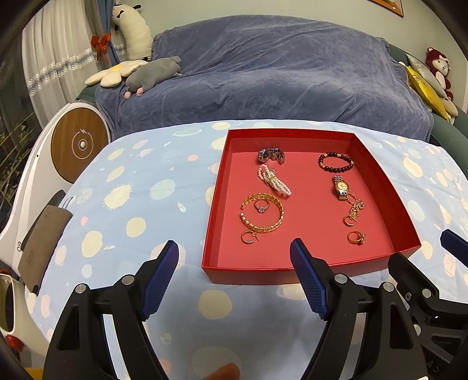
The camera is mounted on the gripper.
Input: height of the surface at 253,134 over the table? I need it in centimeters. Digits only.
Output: 3.5
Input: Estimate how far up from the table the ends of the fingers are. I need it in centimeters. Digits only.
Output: 7.1
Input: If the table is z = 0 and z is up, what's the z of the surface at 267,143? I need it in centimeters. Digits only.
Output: 1.7
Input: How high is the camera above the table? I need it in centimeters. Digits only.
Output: 19.1
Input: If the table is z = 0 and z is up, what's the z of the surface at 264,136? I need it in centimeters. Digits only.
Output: 3.1
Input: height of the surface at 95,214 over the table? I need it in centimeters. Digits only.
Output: 0.0
